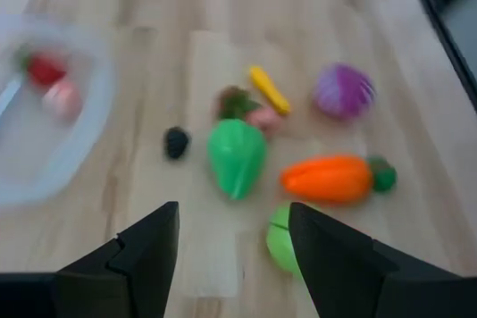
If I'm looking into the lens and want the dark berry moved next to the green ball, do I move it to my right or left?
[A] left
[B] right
A
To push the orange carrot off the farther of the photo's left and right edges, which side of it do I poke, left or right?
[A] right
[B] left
A
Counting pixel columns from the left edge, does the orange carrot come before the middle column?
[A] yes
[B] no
B
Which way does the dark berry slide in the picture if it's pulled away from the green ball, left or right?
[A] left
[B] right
A
